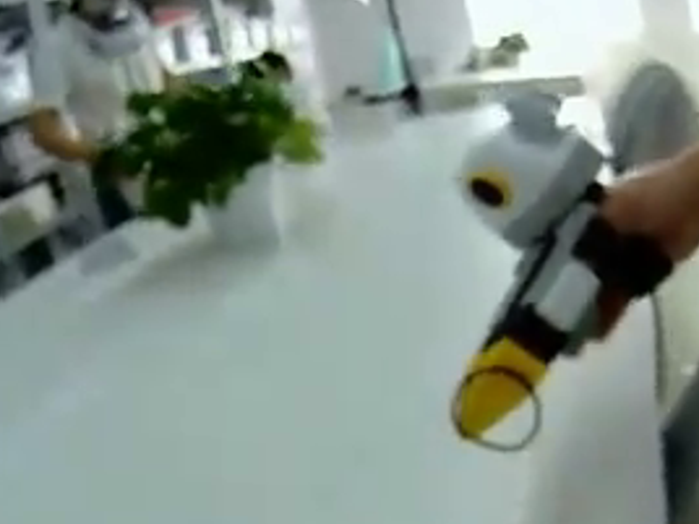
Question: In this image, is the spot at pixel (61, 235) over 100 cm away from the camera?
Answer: Yes

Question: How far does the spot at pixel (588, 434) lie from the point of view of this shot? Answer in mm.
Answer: 348 mm.

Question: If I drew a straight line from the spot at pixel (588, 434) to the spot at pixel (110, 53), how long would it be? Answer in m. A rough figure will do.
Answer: Around 1.63 m, point to point.

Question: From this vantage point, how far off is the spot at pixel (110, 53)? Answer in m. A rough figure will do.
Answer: The depth is 1.49 m.

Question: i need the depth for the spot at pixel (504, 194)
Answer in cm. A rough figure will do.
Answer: The depth is 30 cm.

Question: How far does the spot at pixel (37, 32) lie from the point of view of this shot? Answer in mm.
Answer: 2148 mm or so.

